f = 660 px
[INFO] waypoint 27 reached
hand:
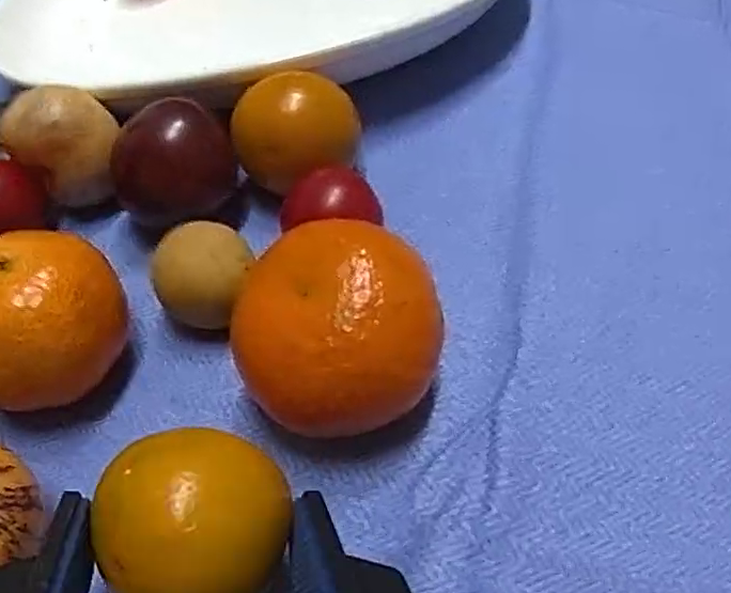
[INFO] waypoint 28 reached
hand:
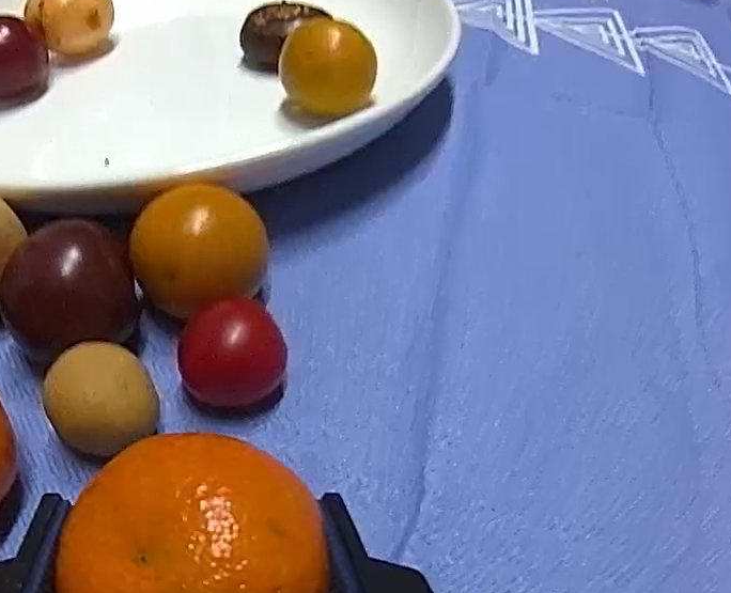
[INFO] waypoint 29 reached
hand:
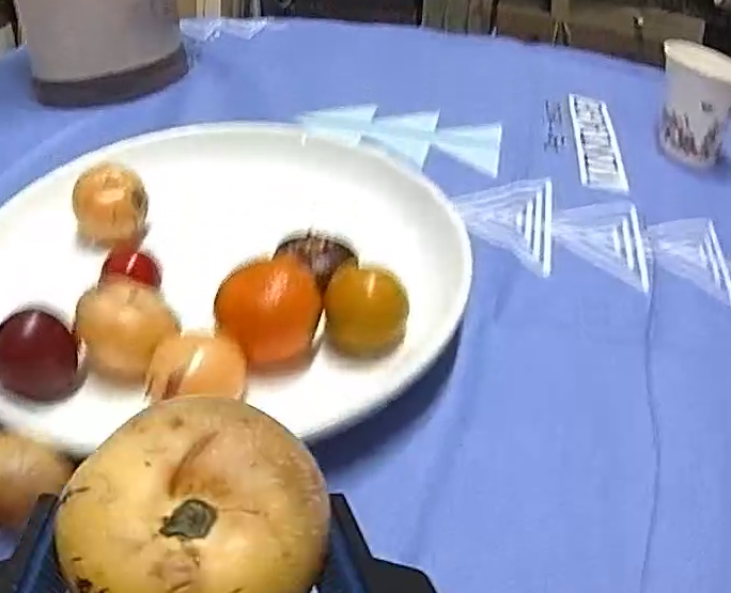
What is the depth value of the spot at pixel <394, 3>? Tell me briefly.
Depth: 1.410 m.
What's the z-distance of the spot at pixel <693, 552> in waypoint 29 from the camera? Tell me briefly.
0.222 m from the camera.
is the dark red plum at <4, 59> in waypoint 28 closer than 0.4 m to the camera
yes
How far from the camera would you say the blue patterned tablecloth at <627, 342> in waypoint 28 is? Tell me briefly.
Maybe 0.190 m.
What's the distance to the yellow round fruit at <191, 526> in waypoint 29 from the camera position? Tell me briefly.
Depth: 0.089 m.
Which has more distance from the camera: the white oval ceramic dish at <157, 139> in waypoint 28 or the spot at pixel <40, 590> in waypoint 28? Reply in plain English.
The white oval ceramic dish at <157, 139> in waypoint 28, by depth.
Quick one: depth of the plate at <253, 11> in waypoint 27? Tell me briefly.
Estimated at 0.274 m.
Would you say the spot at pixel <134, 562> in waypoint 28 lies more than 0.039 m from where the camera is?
yes
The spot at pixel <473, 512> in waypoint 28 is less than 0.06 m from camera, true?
no
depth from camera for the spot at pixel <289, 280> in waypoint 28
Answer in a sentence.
The spot at pixel <289, 280> in waypoint 28 sits about 0.198 m away.
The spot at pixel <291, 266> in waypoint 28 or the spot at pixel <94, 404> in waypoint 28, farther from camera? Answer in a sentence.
The spot at pixel <291, 266> in waypoint 28 is more distant.
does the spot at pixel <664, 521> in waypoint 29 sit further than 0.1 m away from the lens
yes
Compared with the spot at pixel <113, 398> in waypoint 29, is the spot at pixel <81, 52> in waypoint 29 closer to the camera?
no
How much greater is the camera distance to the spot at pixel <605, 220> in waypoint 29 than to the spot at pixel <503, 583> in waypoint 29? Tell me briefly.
0.193 m.
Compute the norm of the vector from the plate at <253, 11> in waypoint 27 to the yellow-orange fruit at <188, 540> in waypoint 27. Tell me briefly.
0.245 m
